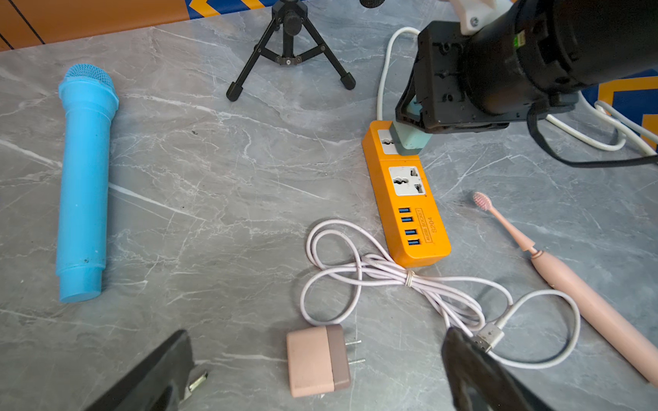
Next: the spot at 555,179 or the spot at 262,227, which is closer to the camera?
The spot at 262,227
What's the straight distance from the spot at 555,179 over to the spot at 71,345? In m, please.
~0.546 m
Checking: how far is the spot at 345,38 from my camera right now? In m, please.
~0.425 m
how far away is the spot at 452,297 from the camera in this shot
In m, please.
~0.255 m
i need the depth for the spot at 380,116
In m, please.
~0.352 m
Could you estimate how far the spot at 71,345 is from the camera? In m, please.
~0.198 m
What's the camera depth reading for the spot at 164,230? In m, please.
~0.246 m
